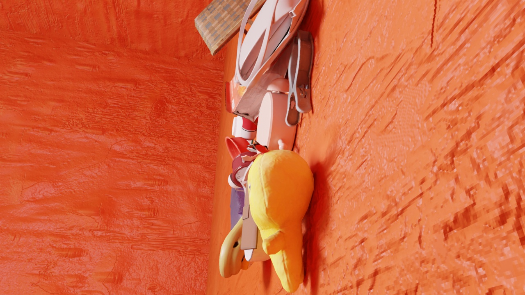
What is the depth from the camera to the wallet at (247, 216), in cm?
61.4
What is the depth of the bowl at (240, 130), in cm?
120.9
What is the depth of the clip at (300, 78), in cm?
61.9
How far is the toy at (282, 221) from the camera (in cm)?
52.5
